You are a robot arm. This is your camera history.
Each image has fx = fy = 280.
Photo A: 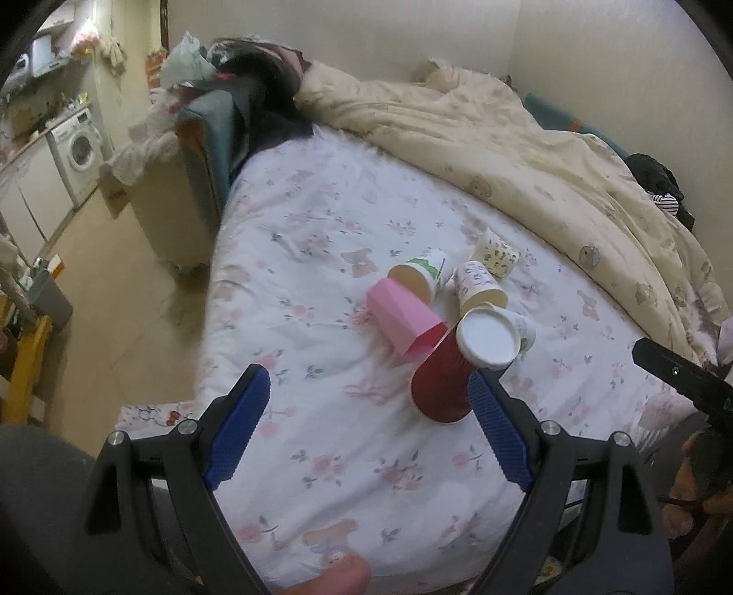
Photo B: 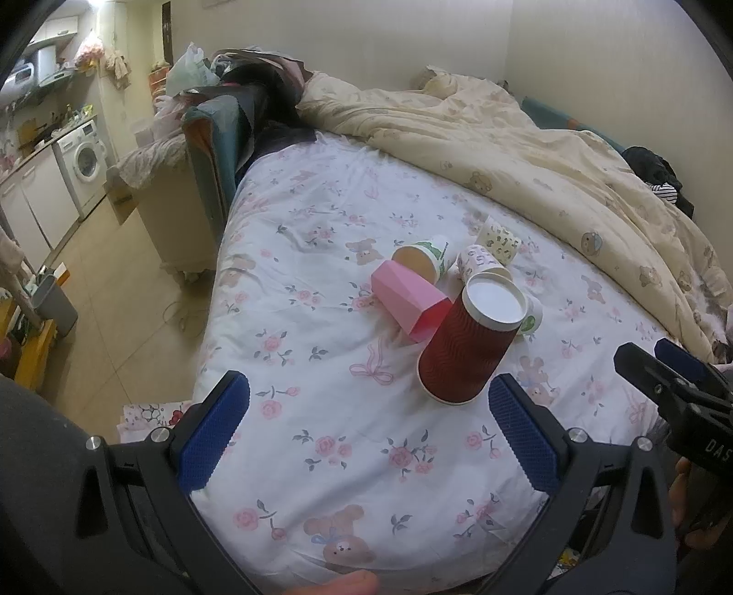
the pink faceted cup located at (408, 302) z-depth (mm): 307
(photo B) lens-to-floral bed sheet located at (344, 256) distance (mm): 424
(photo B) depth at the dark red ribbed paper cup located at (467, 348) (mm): 227
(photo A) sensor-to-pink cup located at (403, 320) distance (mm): 310
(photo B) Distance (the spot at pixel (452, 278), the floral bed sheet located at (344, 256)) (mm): 166
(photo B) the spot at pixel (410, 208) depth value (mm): 539
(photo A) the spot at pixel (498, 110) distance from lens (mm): 947
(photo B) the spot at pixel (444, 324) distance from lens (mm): 250
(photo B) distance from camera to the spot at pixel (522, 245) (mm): 467
